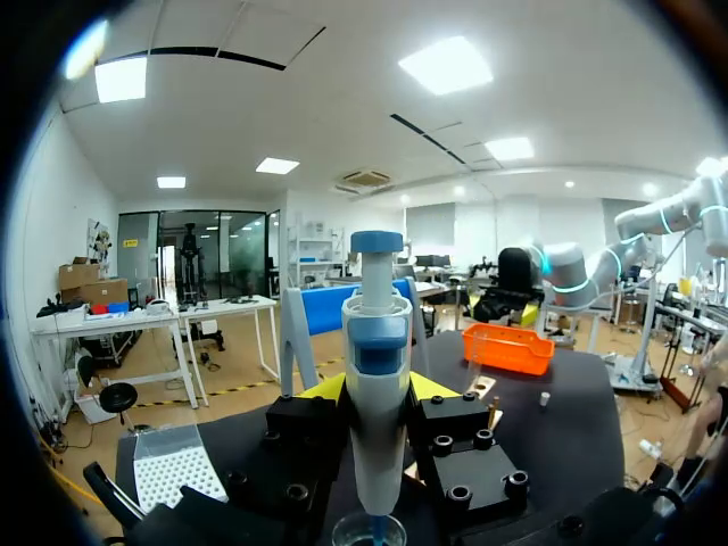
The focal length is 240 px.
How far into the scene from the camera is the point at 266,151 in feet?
9.178

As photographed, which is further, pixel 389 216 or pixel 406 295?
pixel 389 216

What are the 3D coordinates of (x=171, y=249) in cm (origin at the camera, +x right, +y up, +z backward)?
(-447.1, 75.8, -383.6)

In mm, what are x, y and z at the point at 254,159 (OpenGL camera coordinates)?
(-1839, 1888, -2973)

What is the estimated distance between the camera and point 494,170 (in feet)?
11.169

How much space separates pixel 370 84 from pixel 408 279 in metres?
2.030

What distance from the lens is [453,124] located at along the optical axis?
2.213 meters

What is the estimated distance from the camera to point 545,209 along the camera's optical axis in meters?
4.113

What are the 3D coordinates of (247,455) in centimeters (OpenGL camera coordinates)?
(-21.5, -28.7, -28.6)

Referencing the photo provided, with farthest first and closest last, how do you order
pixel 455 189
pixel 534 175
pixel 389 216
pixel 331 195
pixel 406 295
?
pixel 389 216
pixel 331 195
pixel 455 189
pixel 534 175
pixel 406 295

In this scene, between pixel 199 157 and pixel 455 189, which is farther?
pixel 455 189

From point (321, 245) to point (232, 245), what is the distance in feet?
7.366

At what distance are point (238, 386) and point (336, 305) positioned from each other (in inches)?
77.63

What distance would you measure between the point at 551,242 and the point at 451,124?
3581 mm

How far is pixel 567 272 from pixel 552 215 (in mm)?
5141

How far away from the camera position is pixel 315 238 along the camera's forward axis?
16.274 ft

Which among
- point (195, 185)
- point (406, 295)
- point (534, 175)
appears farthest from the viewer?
point (195, 185)

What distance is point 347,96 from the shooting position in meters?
1.748

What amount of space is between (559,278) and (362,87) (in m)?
2.165

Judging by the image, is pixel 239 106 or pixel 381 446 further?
pixel 239 106

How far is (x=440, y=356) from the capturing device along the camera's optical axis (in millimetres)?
740

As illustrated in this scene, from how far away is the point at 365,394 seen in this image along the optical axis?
0.092 metres

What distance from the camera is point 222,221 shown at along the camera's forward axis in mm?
4779
